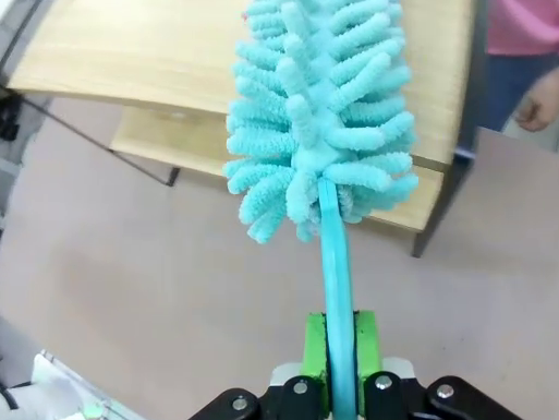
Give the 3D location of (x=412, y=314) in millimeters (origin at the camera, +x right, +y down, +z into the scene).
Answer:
(171, 134, 479)

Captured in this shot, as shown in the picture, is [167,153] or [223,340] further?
[223,340]

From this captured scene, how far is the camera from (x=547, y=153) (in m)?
0.47

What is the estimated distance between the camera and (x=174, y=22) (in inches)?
10.05

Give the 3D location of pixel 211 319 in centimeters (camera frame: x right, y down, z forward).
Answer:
(-9.7, 15.4, 54.4)

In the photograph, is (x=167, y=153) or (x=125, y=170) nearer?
(x=167, y=153)

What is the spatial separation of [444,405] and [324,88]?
12.1 centimetres

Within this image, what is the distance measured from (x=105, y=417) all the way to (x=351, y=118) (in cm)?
82.2

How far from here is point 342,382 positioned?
0.12 meters

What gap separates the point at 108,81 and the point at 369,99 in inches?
7.75

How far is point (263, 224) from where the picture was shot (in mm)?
167

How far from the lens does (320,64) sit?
0.16m

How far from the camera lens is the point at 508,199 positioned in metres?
0.48

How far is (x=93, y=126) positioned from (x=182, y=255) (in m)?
0.33

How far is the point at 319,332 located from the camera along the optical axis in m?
0.13

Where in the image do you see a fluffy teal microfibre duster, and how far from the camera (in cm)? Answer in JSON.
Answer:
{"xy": [318, 111], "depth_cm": 15.1}

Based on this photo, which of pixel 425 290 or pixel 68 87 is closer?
pixel 68 87

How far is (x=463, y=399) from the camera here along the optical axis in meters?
0.09
